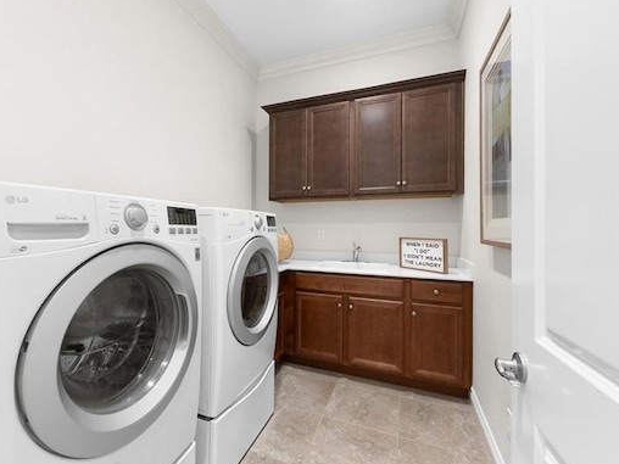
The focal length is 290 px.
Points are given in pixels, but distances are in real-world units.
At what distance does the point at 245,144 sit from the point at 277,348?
1806mm

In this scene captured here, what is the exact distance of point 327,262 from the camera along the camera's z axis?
8.65ft

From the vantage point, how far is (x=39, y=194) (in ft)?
1.87

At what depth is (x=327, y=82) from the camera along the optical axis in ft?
8.74

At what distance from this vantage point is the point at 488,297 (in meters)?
1.58

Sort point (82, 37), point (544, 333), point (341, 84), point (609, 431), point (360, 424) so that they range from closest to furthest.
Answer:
1. point (609, 431)
2. point (544, 333)
3. point (82, 37)
4. point (360, 424)
5. point (341, 84)

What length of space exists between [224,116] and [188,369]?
201 centimetres

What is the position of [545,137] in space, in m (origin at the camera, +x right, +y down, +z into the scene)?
(0.41, -0.17, 0.54)

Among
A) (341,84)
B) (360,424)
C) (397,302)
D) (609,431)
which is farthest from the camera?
(341,84)

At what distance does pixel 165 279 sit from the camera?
3.03 ft

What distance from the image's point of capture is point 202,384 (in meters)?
1.20

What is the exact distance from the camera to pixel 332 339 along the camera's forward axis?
2.18 metres

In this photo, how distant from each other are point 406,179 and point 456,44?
1.17 meters

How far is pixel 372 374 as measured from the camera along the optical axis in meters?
2.16

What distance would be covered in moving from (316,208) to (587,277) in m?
2.38

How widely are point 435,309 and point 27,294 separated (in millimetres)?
2002

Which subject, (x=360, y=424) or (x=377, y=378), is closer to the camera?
(x=360, y=424)

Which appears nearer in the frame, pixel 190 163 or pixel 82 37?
pixel 82 37

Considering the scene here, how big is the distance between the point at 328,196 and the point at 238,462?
5.89ft

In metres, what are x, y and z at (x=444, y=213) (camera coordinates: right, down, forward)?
(1.07, -0.15, 2.45)

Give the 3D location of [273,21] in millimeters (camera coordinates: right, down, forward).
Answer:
(-282, -1599, 2156)

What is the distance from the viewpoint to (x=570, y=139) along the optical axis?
47 cm

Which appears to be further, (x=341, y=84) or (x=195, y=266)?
(x=341, y=84)
